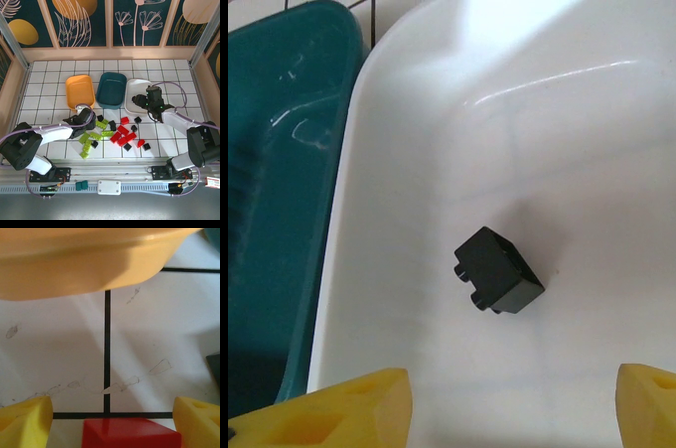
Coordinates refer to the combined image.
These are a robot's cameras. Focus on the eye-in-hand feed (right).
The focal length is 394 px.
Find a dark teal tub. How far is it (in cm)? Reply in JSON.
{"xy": [256, 179], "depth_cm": 29.3}
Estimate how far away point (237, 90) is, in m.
0.28
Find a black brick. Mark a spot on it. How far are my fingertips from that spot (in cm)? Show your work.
Where the fingertips would meet: at (511, 387), depth ≈ 9.3 cm
Black brick: at (499, 270), depth ≈ 16.6 cm
Ahead = object depth - fingertip depth = 16.6 - 9.3 = 7.3 cm
Right of the fingertips ≈ -0.3 cm
Down from the fingertips ≈ -2.3 cm
Straight-line distance = sqrt(ahead^2 + right^2 + down^2) = sqrt(7.3^2 + (-0.3)^2 + (-2.3)^2) = 7.7 cm
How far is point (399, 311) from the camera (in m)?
0.19
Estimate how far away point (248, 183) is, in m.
0.29
